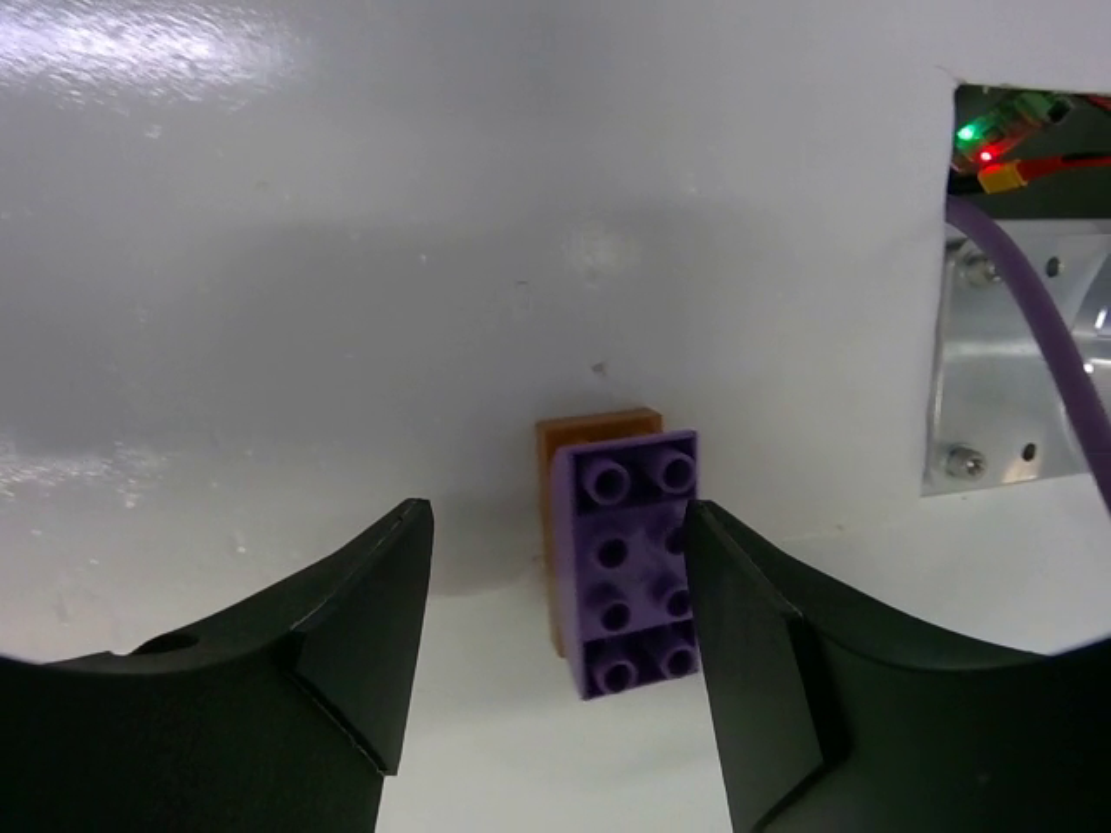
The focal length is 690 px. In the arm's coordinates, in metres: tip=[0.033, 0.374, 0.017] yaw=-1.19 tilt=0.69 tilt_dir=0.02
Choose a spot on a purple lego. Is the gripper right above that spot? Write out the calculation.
Purple lego: pixel (622, 493)
Spot straight below the gripper: (524, 485)
Gap right in the picture ≈ 0.017 m
Gap up in the picture ≈ 0.004 m
Picture right, in the arm's axes = (cos(yaw), sin(yaw)) = (cos(-1.19), sin(-1.19)) = (0.372, -0.928)
Picture up, in the arm's axes = (-sin(yaw), cos(yaw)) = (0.928, 0.372)
Move = gap right * picture right + gap up * picture up = 0.017 * (0.372, -0.928) + 0.004 * (0.928, 0.372) = (0.010, -0.014) m
Target = tip + move = (0.033, 0.374) + (0.010, -0.014) = (0.043, 0.360) m
Distance to move = sqrt(0.010^2 + (-0.014)^2) = 0.017 m
Lined up (within 0.02 m)? 0.017 < 0.02, so yes
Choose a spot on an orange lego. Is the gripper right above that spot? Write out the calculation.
Orange lego: pixel (622, 424)
Spot straight below the gripper: (524, 485)
Gap right in the picture ≈ 0.024 m
Gap up in the picture ≈ 0.015 m
Picture right, in the arm's axes = (cos(yaw), sin(yaw)) = (cos(-1.19), sin(-1.19)) = (0.372, -0.928)
Picture up, in the arm's axes = (-sin(yaw), cos(yaw)) = (0.928, 0.372)
Move = gap right * picture right + gap up * picture up = 0.024 * (0.372, -0.928) + 0.015 * (0.928, 0.372) = (0.023, -0.017) m
Target = tip + move = (0.033, 0.374) + (0.023, -0.017) = (0.056, 0.357) m
Distance to move = sqrt(0.023^2 + (-0.017)^2) = 0.029 m
Lined up (within 0.02 m)? 0.029 >= 0.02, so no
